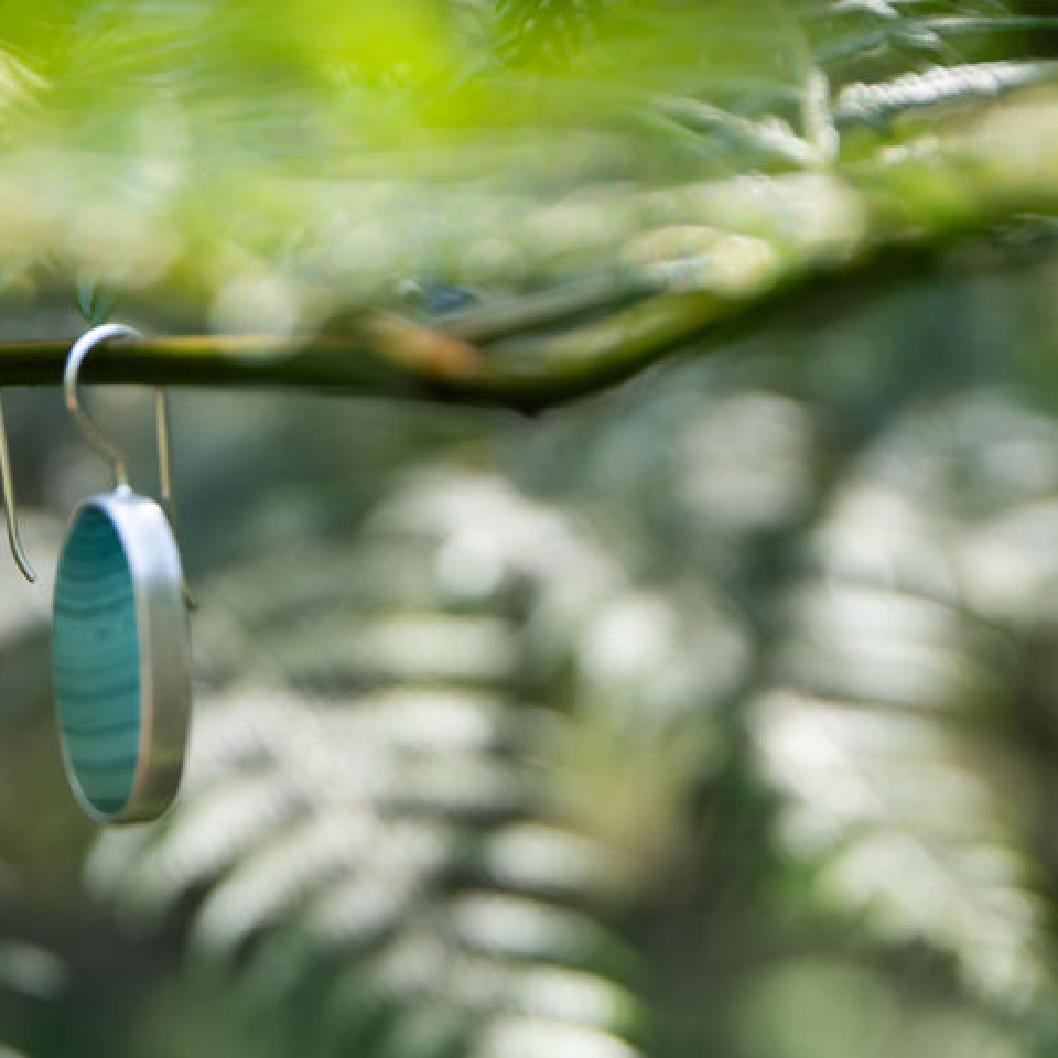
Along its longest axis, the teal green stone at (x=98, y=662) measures 2.5 cm.
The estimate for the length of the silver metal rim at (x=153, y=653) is 2.5 cm.
